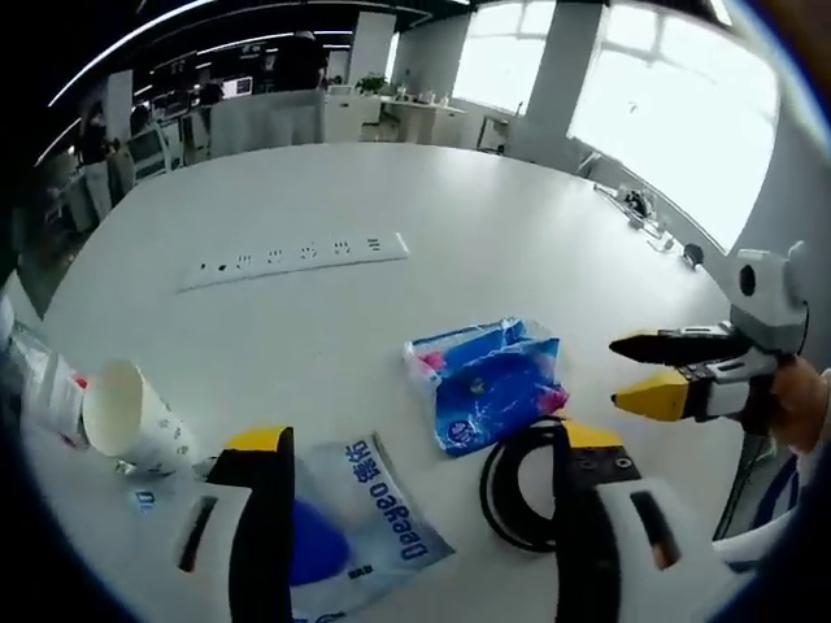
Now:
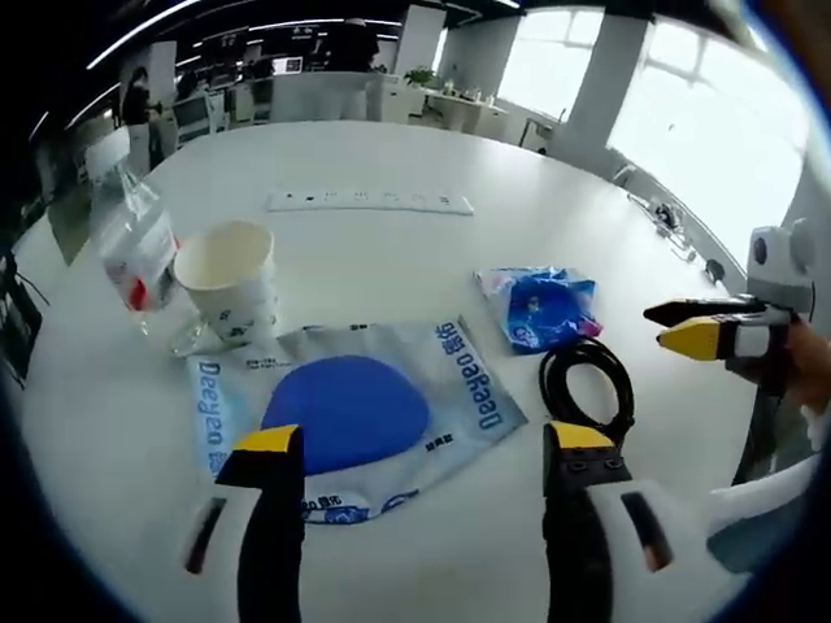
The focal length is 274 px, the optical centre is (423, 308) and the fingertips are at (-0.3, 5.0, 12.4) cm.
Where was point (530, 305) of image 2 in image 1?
[472, 388]
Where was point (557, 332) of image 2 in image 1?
[509, 413]
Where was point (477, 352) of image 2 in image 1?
[393, 479]
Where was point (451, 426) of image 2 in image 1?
[370, 557]
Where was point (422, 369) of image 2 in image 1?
[334, 501]
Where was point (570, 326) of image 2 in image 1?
[526, 401]
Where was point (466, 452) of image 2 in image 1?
[390, 580]
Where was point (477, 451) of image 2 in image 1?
[401, 578]
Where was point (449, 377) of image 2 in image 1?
[364, 508]
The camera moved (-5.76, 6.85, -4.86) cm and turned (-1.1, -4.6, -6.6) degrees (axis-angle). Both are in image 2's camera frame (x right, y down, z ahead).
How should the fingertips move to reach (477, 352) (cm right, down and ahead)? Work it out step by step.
Match in image 1: (393, 479)
Lens distortion: too large to triangulate
Depth by eye ≈ 19.8 cm
Right of the camera = (x - centre x) · depth / focal length = (477 - 423) · 19.8 / 274 = 3.9 cm
Down from the camera = (y - centre y) · depth / focal length = (352 - 308) · 19.8 / 274 = 3.2 cm
Offset = (right, down, depth) - fingertips = (3.9, 3.2, 19.8) - (-0.3, 5.0, 12.4) = (4.2, -1.8, 7.4) cm
If I closed now, would that point be between the fingertips? no
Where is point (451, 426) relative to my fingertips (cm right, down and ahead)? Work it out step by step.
Match in image 1: (370, 557)
Lens distortion: too large to triangulate
Depth by eye ≈ 16.6 cm
Right of the camera ≈ 1.8 cm
Down from the camera ≈ 7.7 cm
Offset = (right, down, depth) - fingertips = (1.8, 7.7, 16.6) - (-0.3, 5.0, 12.4) = (2.1, 2.7, 4.2) cm
If I closed now, would that point be between the fingertips? no
